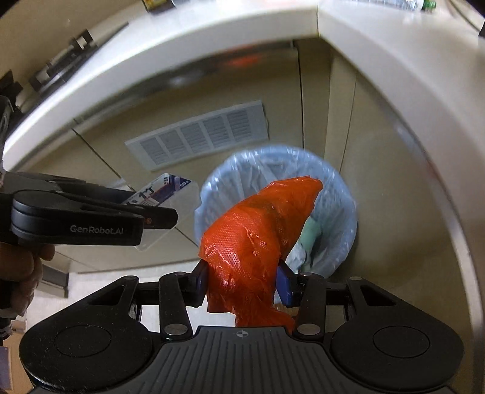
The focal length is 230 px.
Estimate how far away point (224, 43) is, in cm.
19.3
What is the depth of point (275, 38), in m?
0.19
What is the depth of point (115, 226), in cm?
12.2
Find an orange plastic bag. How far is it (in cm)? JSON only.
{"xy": [243, 246], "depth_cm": 12.3}
